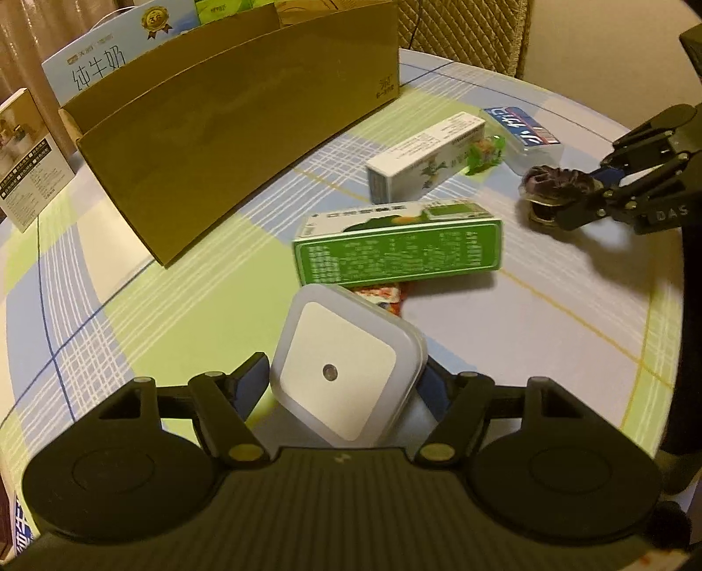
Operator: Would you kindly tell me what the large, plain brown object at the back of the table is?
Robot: It is an open cardboard box.
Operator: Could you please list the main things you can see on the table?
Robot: Cardboard box, small cartons, white rounded-square object, clear plastic case
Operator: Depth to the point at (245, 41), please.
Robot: 35.2 centimetres.
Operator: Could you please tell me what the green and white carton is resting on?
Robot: The green and white carton is on a table with a plaid covering.
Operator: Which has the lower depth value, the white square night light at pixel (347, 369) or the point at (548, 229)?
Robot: The white square night light at pixel (347, 369).
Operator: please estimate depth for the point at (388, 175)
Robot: 21.3 centimetres.
